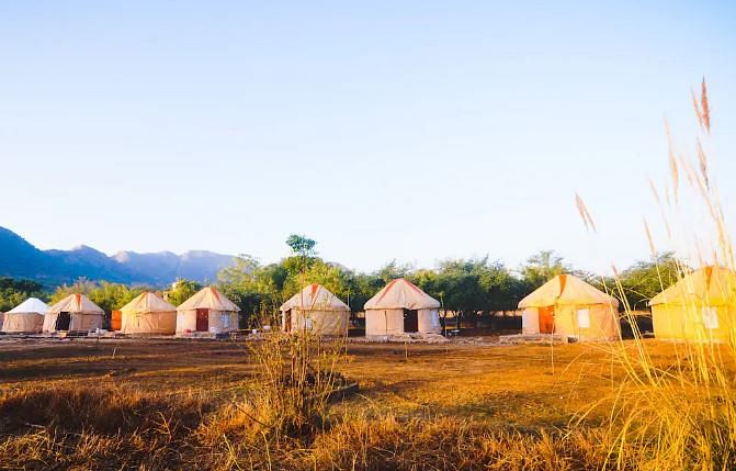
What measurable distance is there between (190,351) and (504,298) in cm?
2106

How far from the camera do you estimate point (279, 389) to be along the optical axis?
417 centimetres

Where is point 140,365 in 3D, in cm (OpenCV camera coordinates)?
(-531, 304, 1132)

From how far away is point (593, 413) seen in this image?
6.02 meters

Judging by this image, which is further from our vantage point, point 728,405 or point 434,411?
point 434,411

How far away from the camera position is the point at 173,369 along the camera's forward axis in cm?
1037

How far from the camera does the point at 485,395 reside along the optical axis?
287 inches

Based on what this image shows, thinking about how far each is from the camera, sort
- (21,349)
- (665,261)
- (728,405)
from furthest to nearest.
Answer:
(21,349), (665,261), (728,405)

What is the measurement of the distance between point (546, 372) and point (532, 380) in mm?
1482

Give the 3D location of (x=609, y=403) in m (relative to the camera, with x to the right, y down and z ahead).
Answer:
(2.97, 2.10, 6.57)

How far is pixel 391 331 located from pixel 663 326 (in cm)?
1148

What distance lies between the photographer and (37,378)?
8.92 meters

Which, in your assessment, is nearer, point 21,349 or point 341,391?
point 341,391

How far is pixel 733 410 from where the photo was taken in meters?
2.33

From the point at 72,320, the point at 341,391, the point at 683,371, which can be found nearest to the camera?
the point at 683,371

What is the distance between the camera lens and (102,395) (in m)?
4.94

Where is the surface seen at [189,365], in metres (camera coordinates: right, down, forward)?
(-4.22, 3.06, 11.49)

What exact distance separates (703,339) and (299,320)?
314 cm

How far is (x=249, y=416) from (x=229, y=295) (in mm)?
31944

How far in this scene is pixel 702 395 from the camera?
8.17 feet

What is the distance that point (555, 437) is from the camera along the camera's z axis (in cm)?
440

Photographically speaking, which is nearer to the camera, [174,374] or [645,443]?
[645,443]

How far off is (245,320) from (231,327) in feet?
25.0
